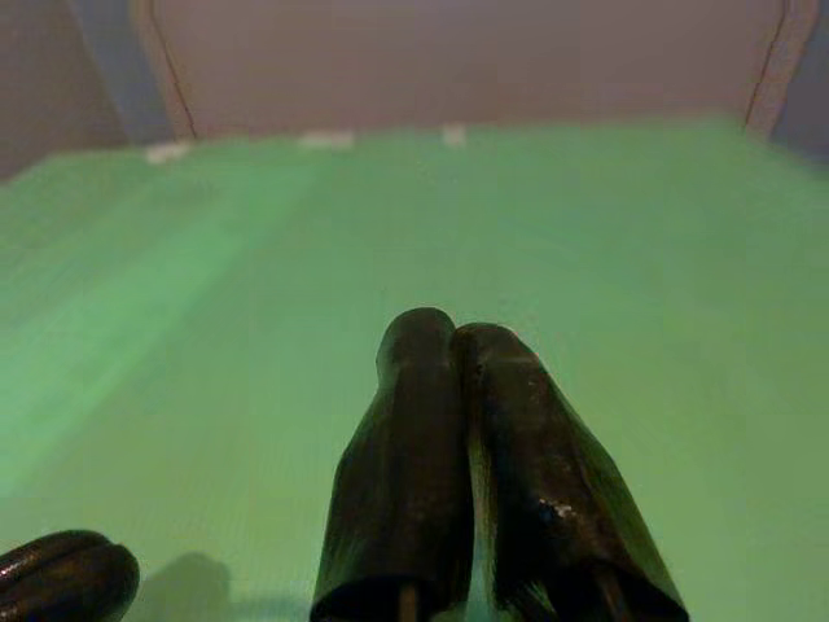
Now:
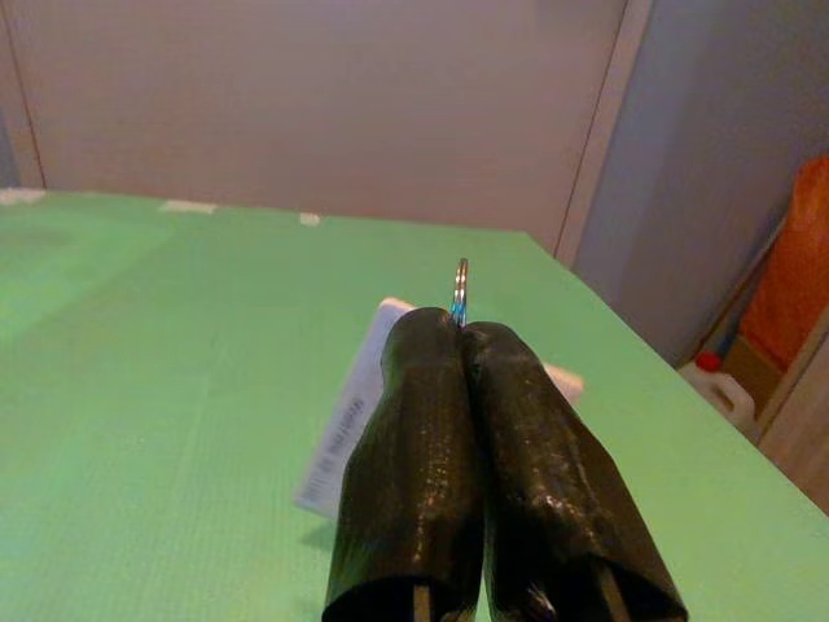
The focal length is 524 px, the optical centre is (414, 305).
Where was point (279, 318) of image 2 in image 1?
[443, 263]
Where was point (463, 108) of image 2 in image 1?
out of view
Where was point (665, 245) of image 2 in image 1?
out of view
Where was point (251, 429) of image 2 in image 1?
hidden
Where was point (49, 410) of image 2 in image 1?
[223, 397]
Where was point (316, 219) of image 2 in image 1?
[461, 139]
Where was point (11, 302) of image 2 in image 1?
[174, 272]
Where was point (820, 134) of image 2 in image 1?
out of view
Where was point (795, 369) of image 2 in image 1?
out of view
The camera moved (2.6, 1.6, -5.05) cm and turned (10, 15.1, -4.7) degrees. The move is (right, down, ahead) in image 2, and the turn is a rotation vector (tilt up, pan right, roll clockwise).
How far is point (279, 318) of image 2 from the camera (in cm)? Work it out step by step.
Match in image 1: (443, 263)
Lens distortion: small
Corrected for the turn = (443, 263) rotated by (-10, -15.1, 4.7) degrees = (303, 352)
Shift in y = 352 - 318 = 34 px
Pixels from centre = 352 - 305 = 47 px
Depth = (focal length · move down - pixels from centre · move ahead) / shift = (524 · 1.6 - 47 · (-5.05)) / 34 = (838.4 - (-237.35)) / 34 = 1075.75 / 34 = 31.6 cm
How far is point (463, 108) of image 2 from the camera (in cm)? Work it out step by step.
Match in image 1: out of view, so can't triangulate
Estimated depth ≈ 82.6 cm
